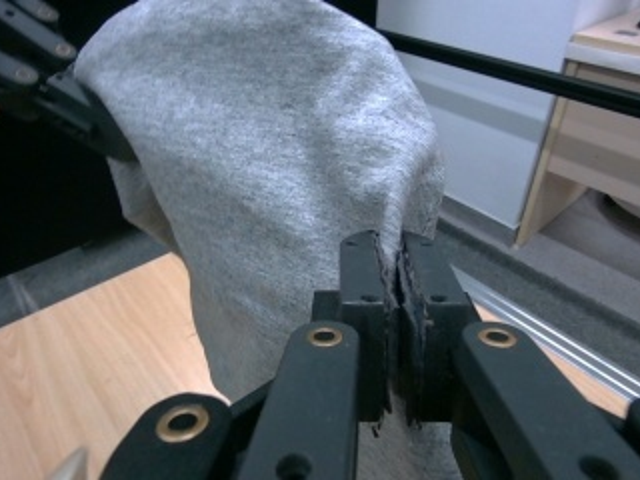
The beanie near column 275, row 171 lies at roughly 0.131 meters from the camera.
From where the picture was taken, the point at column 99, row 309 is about 0.580 meters away.
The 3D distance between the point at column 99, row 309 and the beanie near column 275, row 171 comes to 0.537 meters.
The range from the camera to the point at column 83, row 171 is 1.499 meters.
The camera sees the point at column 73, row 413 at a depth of 0.463 meters.
